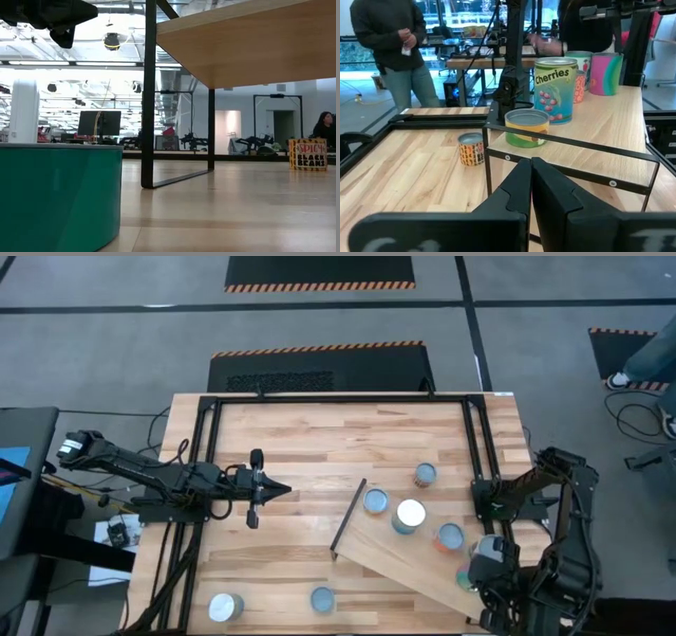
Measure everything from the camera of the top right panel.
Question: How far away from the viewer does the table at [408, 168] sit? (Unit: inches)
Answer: 20.4 inches

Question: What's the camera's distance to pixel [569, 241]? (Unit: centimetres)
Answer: 5.7 centimetres

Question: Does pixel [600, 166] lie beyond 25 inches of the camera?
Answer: Nope

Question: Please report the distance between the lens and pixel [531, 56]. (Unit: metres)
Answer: 1.783 metres

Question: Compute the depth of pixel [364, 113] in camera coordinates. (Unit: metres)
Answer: 2.933 metres

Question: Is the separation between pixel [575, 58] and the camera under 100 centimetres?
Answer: Yep

